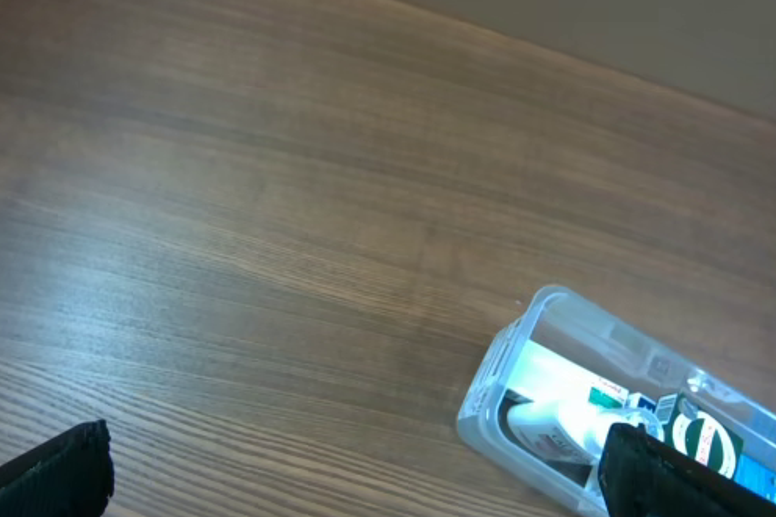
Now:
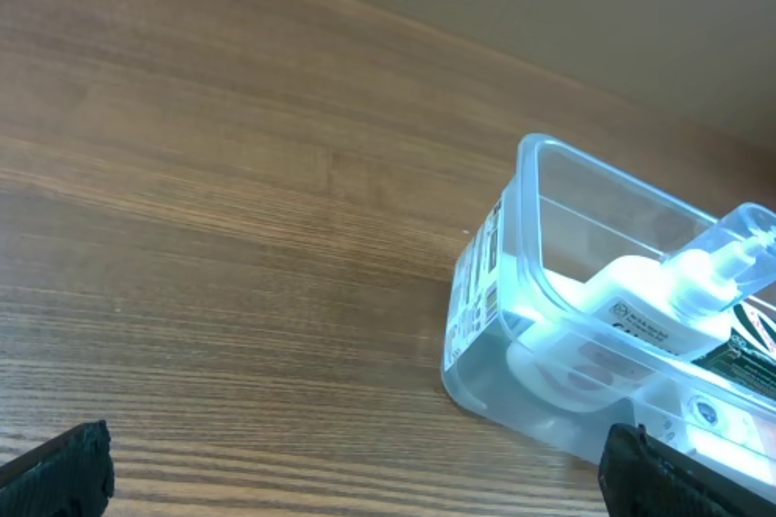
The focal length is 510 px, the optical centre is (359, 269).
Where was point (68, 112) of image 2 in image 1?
[254, 203]
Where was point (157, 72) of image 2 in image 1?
[312, 158]
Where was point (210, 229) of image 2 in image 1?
[331, 299]
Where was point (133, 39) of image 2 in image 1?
[299, 125]
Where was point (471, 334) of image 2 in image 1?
[472, 409]
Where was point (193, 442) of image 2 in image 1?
[304, 437]
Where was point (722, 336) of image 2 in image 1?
hidden
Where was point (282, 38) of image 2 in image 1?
[413, 101]
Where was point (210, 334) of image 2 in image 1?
[321, 374]
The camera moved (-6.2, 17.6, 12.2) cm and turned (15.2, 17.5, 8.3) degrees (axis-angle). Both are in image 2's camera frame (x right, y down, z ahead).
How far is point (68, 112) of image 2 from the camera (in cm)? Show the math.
Match in image 1: (254, 203)
Lens distortion: small
With the camera's turn undone = (254, 203) rotated by (-15.2, -17.5, -8.3) degrees = (74, 370)
Parallax in y = 370 - 112 = 258 px
Pixels from centre = 370 - 269 = 101 px
Depth = (focal length * move down - pixels from centre * move ahead) / parallax = (510 * 17.6 - 101 * 12.2) / 258 = (8976 - 1232.2) / 258 = 7743.8 / 258 = 30.0 cm
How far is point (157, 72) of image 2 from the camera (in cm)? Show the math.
Match in image 1: (312, 158)
Lens distortion: small
With the camera's turn undone = (312, 158) rotated by (-15.2, -17.5, -8.3) degrees = (141, 313)
Parallax in y = 313 - 72 = 241 px
Pixels from centre = 313 - 269 = 44 px
Depth = (focal length * move down - pixels from centre * move ahead) / parallax = (510 * 17.6 - 44 * 12.2) / 241 = (8976 - 536.8) / 241 = 8439.2 / 241 = 35.0 cm
